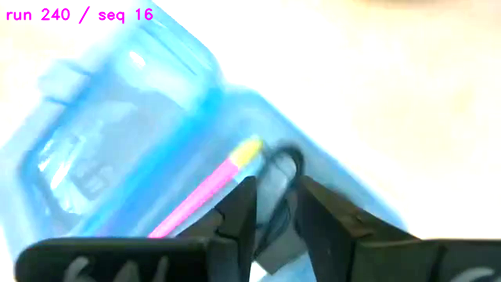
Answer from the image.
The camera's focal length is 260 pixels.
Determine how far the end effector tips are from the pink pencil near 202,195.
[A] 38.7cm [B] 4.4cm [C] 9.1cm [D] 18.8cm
[C]
